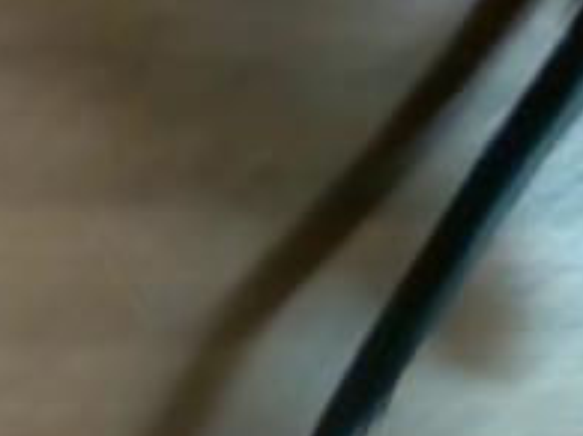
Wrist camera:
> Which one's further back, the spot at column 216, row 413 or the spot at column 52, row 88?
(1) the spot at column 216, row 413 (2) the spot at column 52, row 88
1
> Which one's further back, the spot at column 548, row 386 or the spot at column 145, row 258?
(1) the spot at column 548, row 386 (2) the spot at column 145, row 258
1
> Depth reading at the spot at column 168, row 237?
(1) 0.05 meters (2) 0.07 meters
2
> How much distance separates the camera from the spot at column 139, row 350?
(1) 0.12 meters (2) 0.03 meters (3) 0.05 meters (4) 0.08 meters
4
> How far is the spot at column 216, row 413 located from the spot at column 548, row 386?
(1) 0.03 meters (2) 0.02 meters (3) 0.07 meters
1
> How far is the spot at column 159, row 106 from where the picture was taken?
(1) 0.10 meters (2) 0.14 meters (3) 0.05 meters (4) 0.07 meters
4
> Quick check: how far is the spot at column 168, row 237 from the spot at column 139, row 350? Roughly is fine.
0.01 meters
